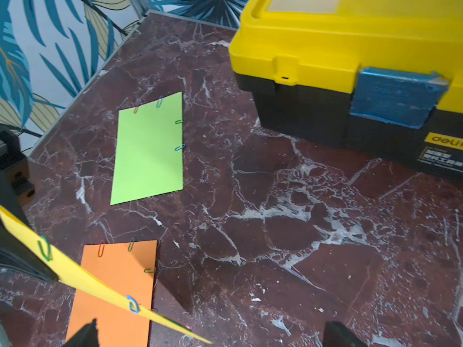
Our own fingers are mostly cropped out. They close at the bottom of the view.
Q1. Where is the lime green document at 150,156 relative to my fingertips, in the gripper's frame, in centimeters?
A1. 11.8cm to the left / 6.9cm down / 39.6cm forward

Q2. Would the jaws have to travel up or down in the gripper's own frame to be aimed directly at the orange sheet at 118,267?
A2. down

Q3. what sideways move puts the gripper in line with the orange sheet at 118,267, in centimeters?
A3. 15.3cm to the left

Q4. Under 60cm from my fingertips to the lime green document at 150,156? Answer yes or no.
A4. yes

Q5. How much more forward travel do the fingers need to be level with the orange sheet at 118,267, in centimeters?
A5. 25.3cm

